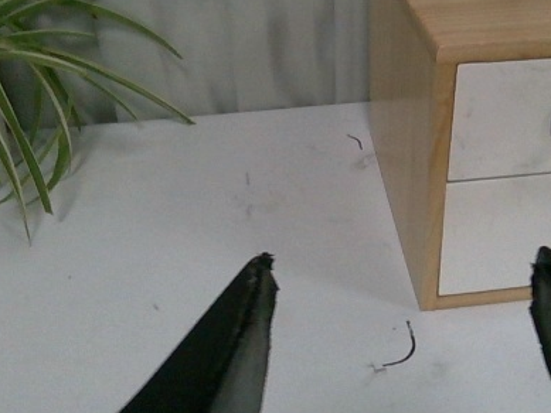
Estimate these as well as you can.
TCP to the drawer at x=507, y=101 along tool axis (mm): 208
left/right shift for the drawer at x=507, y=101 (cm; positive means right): 8.9
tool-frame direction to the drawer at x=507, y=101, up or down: down
